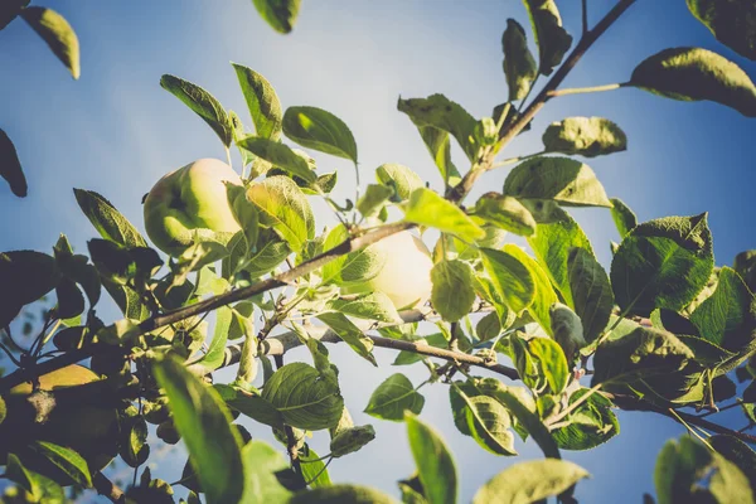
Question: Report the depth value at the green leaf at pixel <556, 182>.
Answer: around 15.7 inches

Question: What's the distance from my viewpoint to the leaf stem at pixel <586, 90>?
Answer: around 14.6 inches

